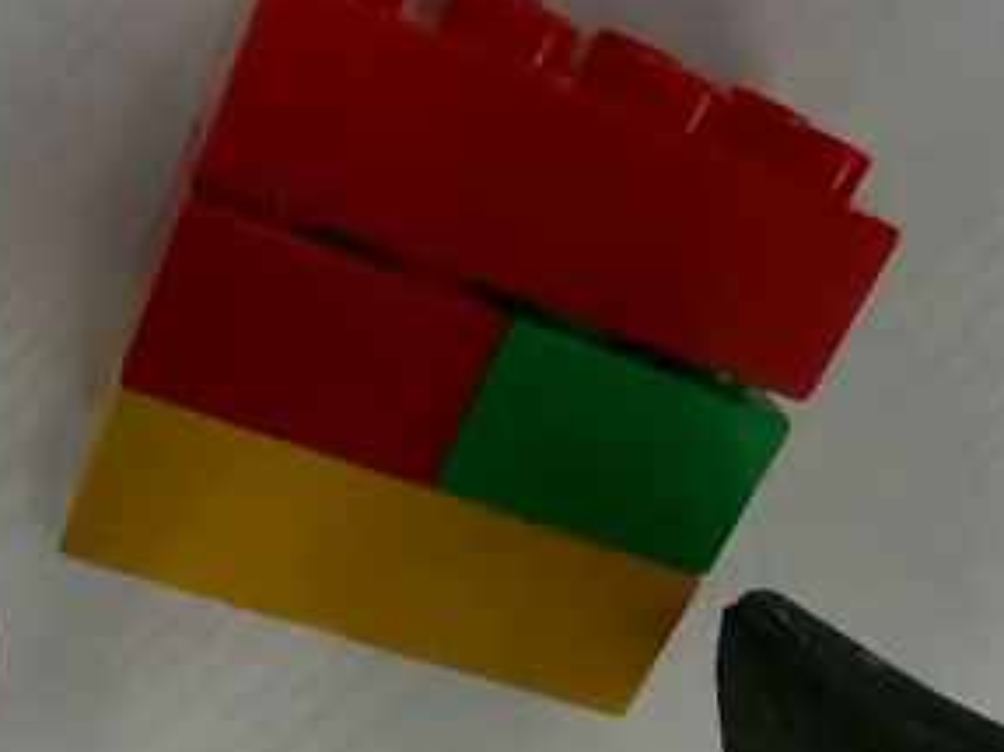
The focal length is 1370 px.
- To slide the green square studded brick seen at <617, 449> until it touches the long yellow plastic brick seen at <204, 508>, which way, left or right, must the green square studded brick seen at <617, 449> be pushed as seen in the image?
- Left
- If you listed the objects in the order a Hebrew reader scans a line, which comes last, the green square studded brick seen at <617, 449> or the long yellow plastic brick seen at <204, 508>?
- The long yellow plastic brick
